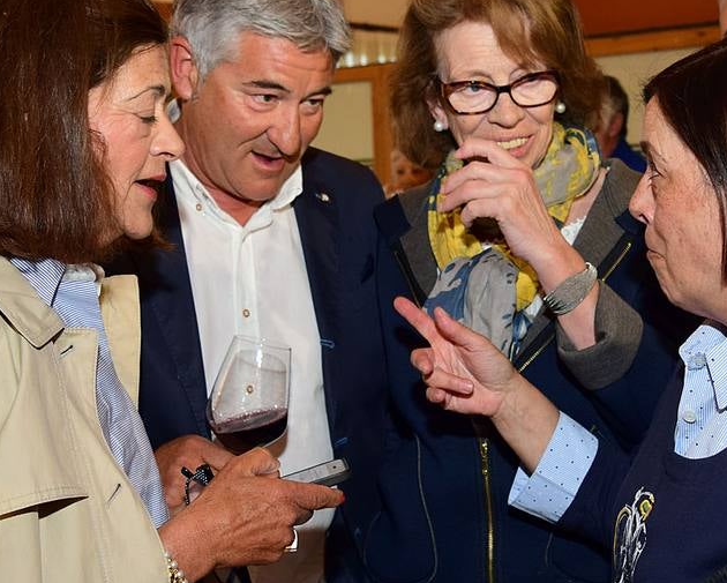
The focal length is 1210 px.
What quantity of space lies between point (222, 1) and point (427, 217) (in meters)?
0.61

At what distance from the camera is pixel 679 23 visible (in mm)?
9187

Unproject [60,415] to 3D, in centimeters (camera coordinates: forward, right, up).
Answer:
(165, -40, -16)

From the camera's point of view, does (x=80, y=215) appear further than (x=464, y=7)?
No

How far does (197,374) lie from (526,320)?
24.4 inches

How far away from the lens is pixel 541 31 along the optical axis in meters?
2.27

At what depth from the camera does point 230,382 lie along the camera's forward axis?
2038mm

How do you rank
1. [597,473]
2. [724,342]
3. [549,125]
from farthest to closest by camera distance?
[549,125]
[597,473]
[724,342]

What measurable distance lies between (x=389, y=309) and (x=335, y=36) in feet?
1.98

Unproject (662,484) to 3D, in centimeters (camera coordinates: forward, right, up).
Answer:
(154, 39, -25)

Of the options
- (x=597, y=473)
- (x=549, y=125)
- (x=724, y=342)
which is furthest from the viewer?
(x=549, y=125)

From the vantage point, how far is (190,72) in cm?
251

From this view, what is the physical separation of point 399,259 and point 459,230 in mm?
143

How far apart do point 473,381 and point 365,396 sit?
45 centimetres

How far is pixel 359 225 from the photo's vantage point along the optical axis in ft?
8.46

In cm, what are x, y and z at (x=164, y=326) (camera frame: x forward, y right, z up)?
(228, -37, -6)

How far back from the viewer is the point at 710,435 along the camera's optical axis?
149cm

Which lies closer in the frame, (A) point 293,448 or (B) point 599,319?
(B) point 599,319

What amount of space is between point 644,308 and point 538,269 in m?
0.24

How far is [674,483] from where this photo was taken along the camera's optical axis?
4.96 ft

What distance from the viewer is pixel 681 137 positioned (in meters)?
1.58

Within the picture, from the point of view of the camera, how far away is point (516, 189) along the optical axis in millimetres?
2087

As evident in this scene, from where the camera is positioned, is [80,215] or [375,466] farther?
[375,466]
